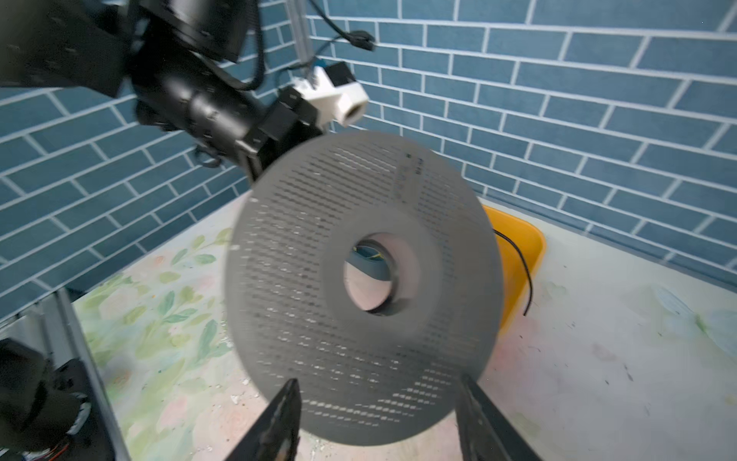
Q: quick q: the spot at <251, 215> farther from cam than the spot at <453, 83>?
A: nope
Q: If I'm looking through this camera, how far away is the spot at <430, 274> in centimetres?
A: 18.7cm from the camera.
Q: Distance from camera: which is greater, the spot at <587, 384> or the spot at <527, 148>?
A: The spot at <527, 148> is the farther one.
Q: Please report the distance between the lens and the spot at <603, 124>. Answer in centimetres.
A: The depth is 42.2cm.
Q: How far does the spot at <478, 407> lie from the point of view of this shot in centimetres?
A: Roughly 7.6cm from the viewpoint.
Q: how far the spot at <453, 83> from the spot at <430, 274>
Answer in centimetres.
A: ~49.6cm
